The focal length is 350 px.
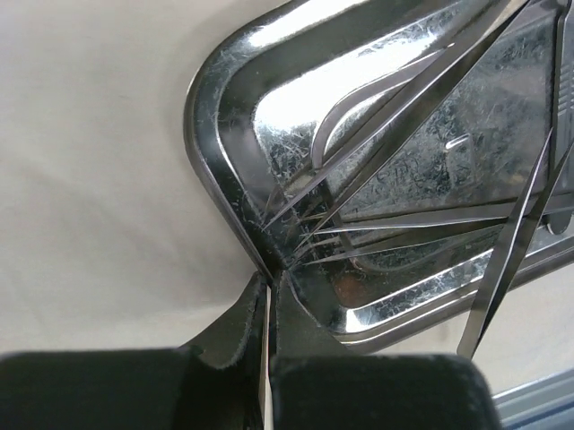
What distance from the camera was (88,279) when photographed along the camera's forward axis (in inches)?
5.55

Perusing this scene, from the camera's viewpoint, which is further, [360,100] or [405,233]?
[405,233]

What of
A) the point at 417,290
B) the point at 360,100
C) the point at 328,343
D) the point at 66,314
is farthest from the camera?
the point at 417,290

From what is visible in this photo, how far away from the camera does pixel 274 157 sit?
0.128 metres

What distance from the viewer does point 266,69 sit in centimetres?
11.4

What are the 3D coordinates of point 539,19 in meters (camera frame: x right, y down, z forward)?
(0.089, -0.072, 0.125)

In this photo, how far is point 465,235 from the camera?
0.537 ft

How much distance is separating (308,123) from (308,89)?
0.012 meters

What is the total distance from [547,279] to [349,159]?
5.84 inches

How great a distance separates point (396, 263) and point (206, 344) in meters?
0.109

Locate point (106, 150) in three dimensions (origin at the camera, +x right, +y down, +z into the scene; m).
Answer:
(-0.063, -0.023, 0.117)

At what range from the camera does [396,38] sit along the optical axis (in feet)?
0.386

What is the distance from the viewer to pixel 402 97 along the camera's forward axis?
0.417 ft

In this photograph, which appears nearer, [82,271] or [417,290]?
[82,271]

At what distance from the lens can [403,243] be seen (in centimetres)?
15.7

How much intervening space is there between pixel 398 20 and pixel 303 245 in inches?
3.49

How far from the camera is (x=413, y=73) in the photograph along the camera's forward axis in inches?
4.88
